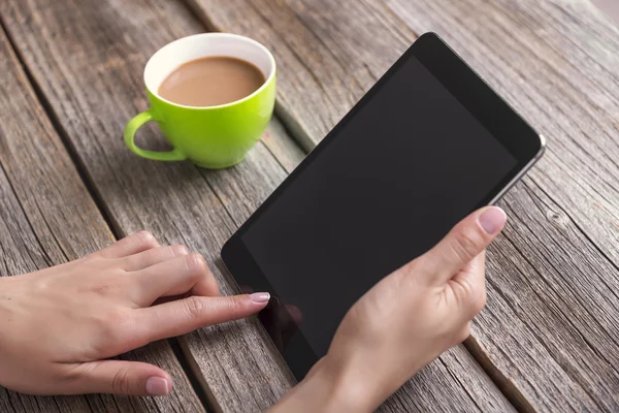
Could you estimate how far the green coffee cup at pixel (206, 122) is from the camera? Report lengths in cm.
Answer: 62.5 centimeters, roughly.
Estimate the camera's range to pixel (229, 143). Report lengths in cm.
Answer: That's 64.4 centimeters.
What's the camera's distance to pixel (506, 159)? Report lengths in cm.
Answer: Approximately 52.0 centimeters.
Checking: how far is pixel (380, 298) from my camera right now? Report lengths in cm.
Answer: Close to 51.9 centimeters.
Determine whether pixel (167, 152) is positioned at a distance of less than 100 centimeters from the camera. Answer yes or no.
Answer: Yes.
